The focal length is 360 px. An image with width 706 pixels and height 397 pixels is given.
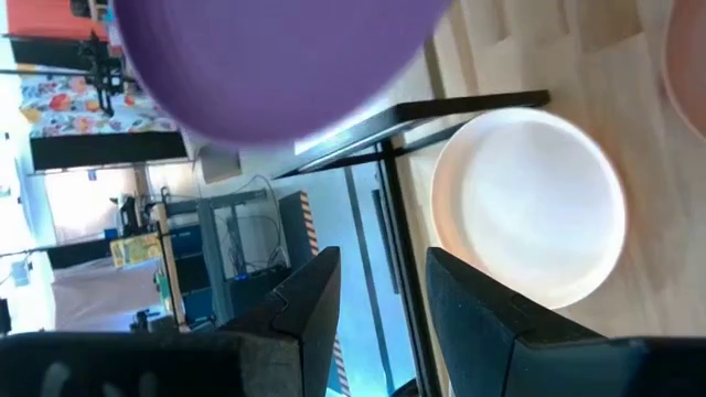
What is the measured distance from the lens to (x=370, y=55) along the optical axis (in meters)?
0.147

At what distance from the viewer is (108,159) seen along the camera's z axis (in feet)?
10.573

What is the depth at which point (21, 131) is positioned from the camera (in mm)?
2861

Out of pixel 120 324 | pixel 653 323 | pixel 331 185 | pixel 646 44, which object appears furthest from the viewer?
pixel 120 324

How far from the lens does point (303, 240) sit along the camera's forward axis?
2701 mm

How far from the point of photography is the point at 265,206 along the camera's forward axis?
3.208m

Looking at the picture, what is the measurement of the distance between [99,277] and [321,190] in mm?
1875

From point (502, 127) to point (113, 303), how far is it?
323.2 centimetres

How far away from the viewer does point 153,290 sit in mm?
2858

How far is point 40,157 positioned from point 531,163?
387.4 centimetres

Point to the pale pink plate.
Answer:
(690, 68)

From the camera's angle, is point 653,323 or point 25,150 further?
point 25,150

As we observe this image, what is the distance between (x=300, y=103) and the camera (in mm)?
166

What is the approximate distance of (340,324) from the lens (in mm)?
2441

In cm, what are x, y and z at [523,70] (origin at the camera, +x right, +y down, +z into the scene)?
(15.1, -11.9, 32.0)

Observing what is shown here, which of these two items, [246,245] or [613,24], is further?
[246,245]

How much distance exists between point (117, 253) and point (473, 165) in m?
2.948

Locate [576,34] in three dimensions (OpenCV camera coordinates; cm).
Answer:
(17.6, -13.3, 28.1)
